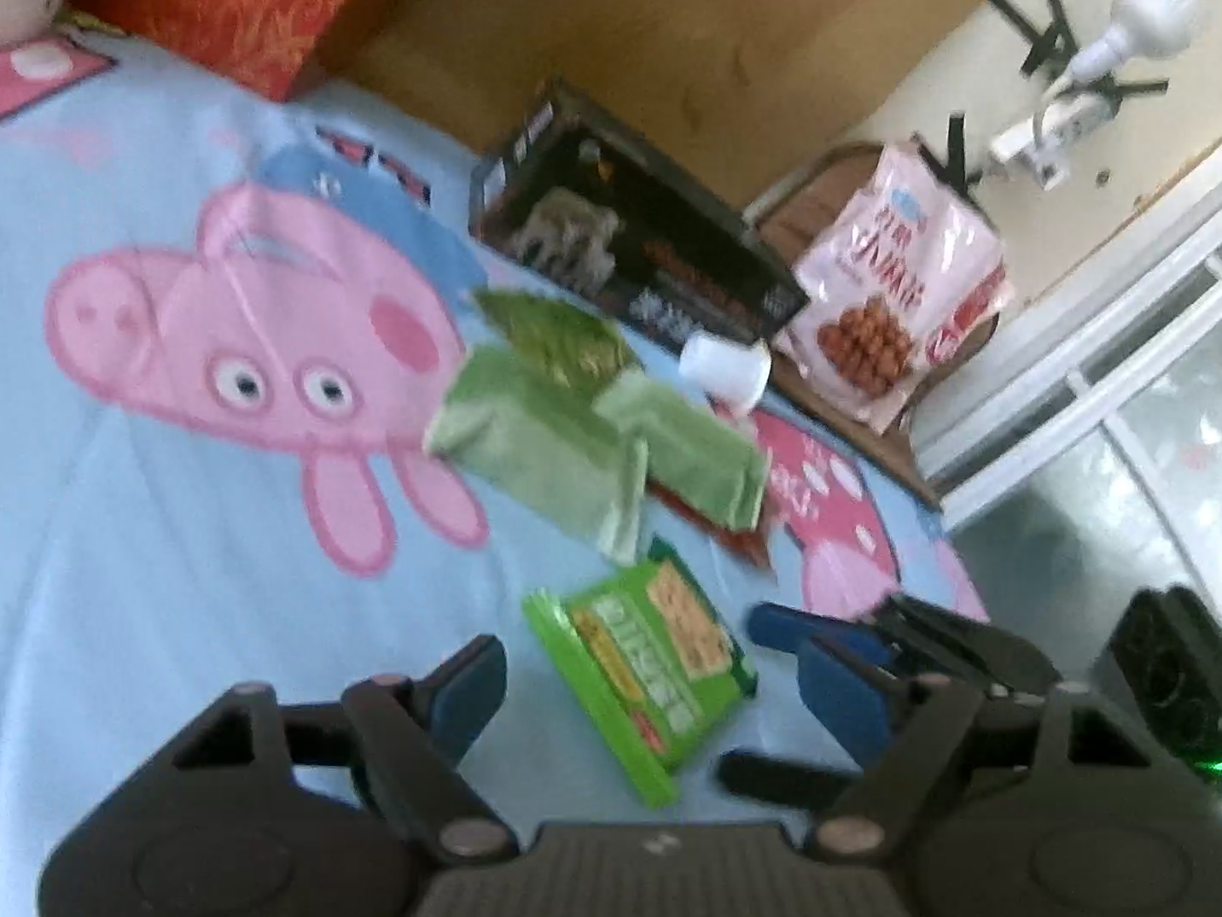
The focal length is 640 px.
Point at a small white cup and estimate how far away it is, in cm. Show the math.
Pixel: (725, 367)
Endpoints: (678, 367), (767, 382)
Apparent size = √((767 − 678)² + (382 − 367)²) = 90 px
Actual size ≈ 5.4 cm
Depth = focal length × actual size ÷ apparent size = 640 × 5.4 ÷ 90 = 38.4 cm
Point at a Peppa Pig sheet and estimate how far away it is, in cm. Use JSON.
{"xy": [134, 559], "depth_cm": 10.7}
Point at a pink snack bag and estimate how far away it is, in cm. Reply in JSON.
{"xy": [892, 295], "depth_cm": 52.1}
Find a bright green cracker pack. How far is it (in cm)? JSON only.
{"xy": [645, 663], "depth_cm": 18.5}
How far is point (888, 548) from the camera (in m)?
0.466
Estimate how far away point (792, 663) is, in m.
0.277
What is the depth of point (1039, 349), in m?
0.713
